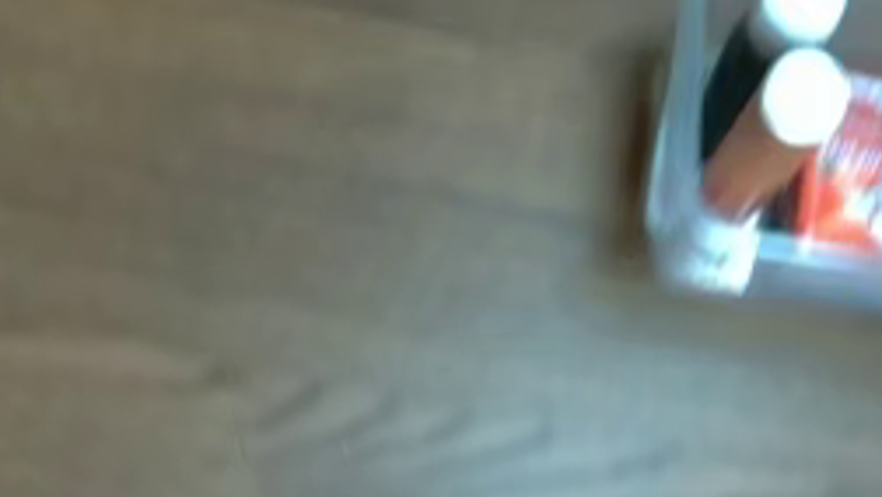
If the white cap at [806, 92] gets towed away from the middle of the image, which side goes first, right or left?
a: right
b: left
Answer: a
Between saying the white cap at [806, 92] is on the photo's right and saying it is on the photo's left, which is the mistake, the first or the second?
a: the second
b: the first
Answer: a
